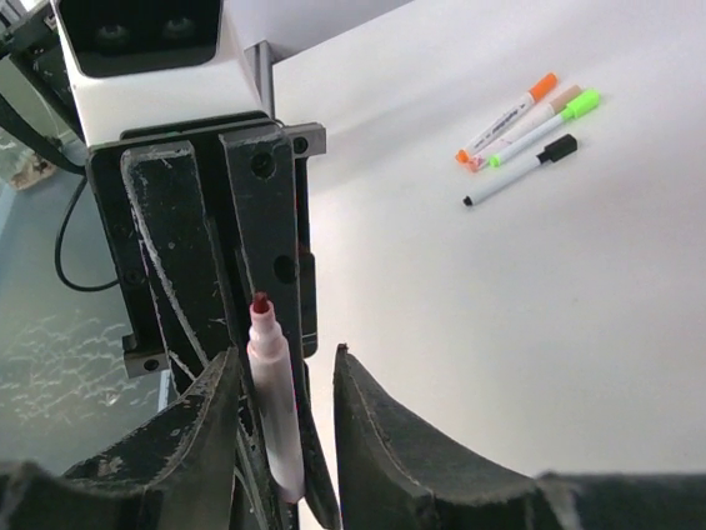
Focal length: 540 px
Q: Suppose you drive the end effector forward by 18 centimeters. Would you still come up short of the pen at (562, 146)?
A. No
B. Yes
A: B
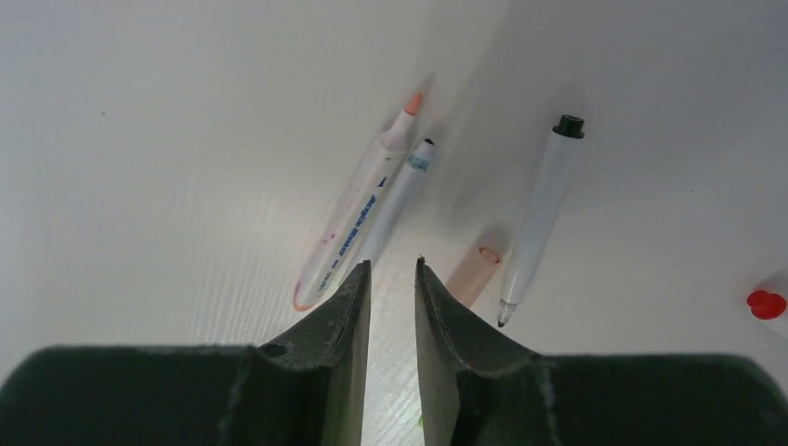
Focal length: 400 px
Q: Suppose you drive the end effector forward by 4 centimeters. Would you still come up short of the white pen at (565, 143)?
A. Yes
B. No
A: B
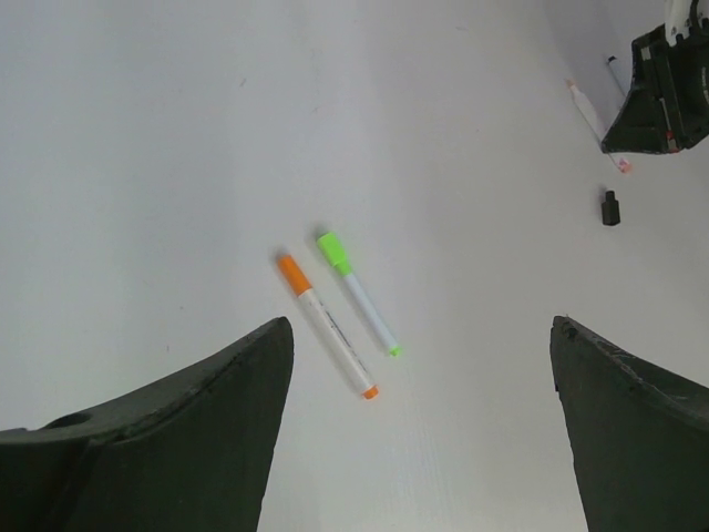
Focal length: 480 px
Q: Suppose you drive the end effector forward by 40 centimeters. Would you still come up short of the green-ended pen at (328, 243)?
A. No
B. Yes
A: A
